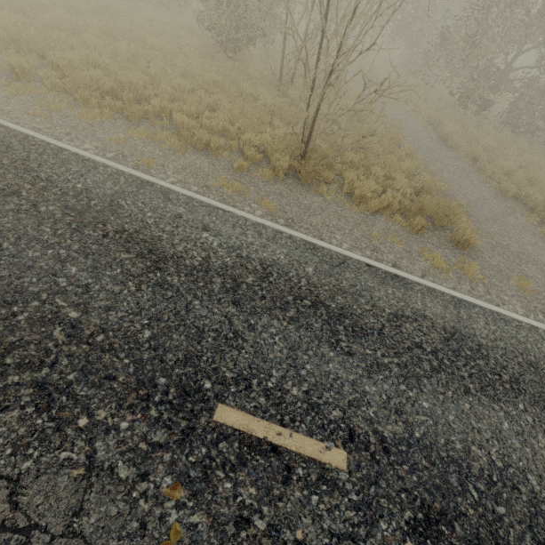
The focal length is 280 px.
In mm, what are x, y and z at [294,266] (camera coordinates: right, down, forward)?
(387, -113, 4988)

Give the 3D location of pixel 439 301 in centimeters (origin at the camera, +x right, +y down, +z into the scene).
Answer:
(315, 55, 540)

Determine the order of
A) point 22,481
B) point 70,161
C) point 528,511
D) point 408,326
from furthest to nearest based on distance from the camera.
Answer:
point 70,161 > point 408,326 > point 528,511 > point 22,481

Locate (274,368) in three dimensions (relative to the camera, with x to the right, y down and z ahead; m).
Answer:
(0.02, 1.20, 3.59)

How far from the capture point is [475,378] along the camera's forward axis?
433 centimetres

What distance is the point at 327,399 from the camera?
3.50 metres

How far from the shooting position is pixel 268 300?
14.1 ft

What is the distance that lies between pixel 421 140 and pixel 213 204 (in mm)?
12441

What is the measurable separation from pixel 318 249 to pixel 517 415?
3.84 metres

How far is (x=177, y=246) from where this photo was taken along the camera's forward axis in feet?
14.9

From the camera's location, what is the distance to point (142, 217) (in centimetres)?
481

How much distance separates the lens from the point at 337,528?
2711mm

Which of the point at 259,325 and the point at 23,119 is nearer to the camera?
the point at 259,325

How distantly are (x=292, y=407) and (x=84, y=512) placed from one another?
2064mm

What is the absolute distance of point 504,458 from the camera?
3597 millimetres

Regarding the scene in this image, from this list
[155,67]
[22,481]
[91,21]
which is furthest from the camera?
[91,21]

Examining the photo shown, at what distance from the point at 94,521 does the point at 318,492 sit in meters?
1.98

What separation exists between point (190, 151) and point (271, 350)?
5571 millimetres

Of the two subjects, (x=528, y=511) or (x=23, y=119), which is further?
(x=23, y=119)

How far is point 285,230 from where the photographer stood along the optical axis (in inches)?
224

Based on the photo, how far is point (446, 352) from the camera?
4.54 m

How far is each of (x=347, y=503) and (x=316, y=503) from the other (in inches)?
12.5
